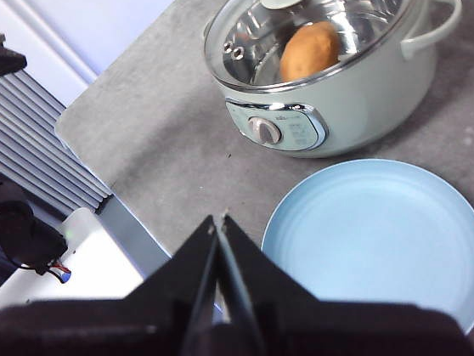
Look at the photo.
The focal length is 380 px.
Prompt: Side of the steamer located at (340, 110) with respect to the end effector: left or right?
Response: The answer is right.

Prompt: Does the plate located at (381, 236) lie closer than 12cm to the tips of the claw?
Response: no

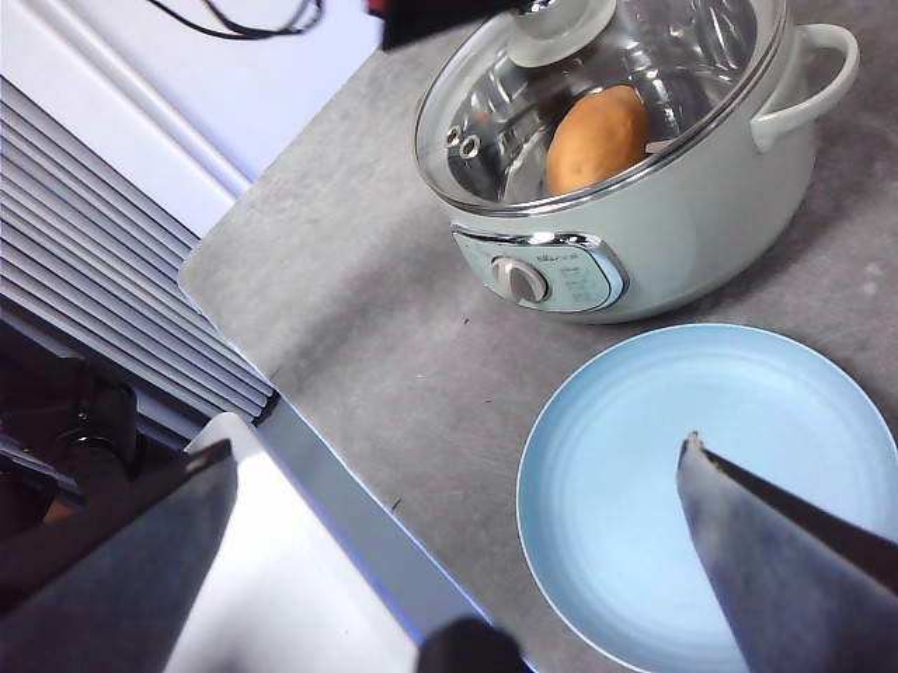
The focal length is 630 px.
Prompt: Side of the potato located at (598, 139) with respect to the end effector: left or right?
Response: The answer is right.

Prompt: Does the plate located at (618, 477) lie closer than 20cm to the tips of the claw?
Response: no

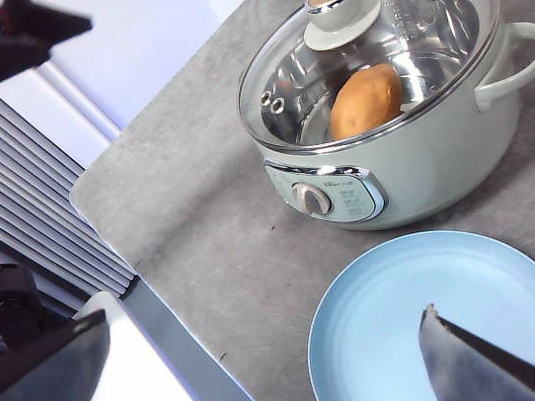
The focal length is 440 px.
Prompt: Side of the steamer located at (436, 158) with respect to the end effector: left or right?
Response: The answer is right.

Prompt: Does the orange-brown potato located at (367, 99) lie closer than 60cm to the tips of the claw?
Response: yes

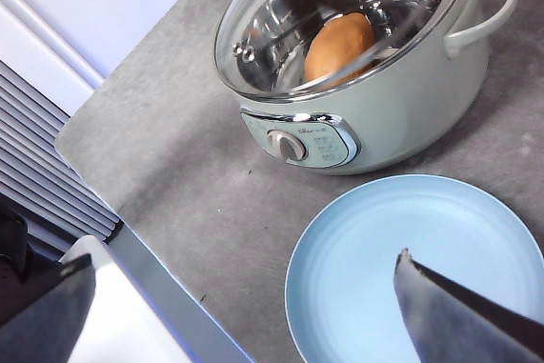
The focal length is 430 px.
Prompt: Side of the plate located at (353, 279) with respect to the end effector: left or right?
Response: The answer is right.

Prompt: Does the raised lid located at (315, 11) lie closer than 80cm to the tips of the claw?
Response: yes

